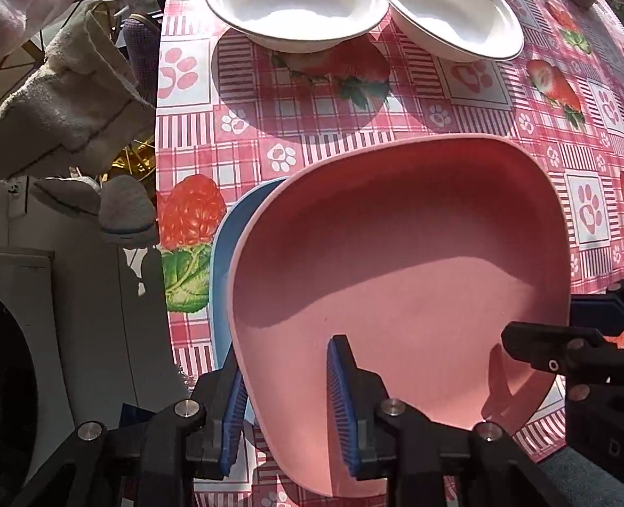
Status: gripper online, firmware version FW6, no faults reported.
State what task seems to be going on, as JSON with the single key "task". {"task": "gripping or handling a pink dish stacked on a blue one"}
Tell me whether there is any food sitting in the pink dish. No, it's empty.
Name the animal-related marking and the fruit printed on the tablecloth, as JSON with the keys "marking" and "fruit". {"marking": "paw print", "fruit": "strawberry"}
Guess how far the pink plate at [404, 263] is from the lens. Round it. around 15 centimeters
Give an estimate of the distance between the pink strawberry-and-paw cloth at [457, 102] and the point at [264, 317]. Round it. around 24 centimeters
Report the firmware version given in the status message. FW6
